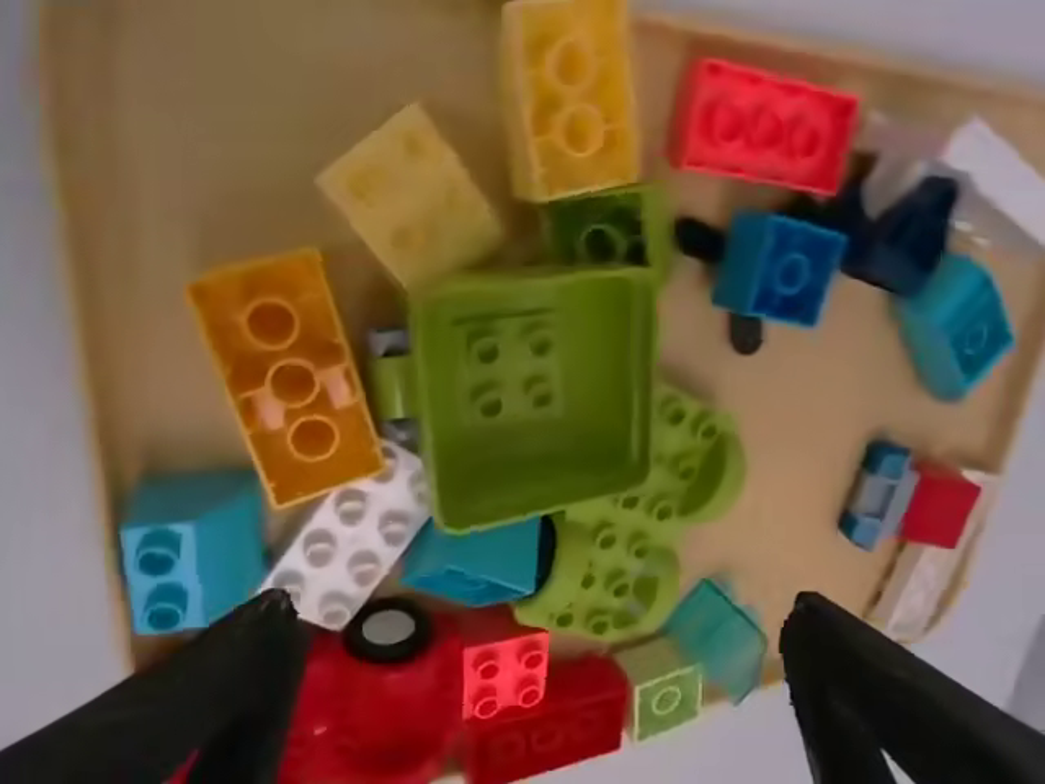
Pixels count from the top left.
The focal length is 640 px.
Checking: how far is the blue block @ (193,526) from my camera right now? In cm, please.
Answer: 16.7 centimeters.
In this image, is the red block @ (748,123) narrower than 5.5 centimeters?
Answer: Yes.
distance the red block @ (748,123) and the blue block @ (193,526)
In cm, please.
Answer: 20.6 centimeters.
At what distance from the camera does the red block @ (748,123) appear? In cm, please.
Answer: 20.8 centimeters.
